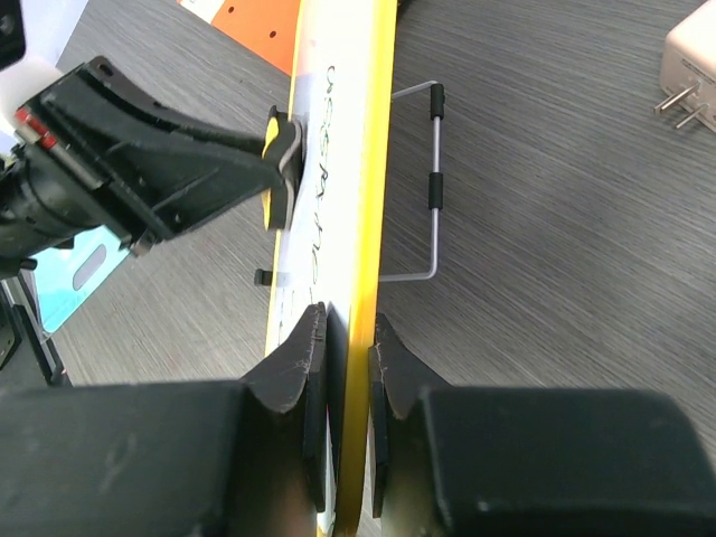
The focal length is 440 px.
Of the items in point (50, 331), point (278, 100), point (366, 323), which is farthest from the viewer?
point (50, 331)

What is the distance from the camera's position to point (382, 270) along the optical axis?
0.35 m

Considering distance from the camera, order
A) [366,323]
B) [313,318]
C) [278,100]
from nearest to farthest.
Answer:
1. [366,323]
2. [313,318]
3. [278,100]

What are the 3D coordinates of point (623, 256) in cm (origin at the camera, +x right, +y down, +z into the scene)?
(16.2, -0.7, 26.7)

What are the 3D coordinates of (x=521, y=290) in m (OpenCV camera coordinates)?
(0.109, 0.015, 0.295)

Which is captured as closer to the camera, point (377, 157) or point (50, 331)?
point (377, 157)

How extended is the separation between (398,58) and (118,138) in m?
0.25

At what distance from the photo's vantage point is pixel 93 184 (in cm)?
24.0

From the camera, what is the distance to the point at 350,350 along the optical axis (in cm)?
11.2

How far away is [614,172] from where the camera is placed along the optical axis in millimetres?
278

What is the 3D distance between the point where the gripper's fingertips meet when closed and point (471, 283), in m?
0.18

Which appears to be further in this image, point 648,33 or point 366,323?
point 648,33

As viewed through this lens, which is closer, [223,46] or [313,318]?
[313,318]

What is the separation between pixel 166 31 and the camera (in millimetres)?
580

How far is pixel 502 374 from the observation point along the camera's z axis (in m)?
0.29

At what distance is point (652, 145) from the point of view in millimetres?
270

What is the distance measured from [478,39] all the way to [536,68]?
0.06m

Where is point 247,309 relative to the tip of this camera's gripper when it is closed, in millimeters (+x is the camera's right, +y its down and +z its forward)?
(-104, 21, 269)

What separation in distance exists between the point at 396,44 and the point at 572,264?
24.3cm

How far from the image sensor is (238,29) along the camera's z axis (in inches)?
18.47

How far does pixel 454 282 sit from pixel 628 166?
133 millimetres

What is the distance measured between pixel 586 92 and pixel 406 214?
0.492 feet

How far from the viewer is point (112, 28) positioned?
2.165ft

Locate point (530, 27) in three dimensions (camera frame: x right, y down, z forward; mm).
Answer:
(128, -179, 323)

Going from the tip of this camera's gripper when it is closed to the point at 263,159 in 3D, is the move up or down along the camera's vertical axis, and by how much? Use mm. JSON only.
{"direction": "up", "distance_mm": 81}

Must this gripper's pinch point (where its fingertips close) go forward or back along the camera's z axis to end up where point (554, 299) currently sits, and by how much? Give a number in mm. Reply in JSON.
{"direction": "forward", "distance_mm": 134}

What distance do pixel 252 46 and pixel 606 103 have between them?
0.34m
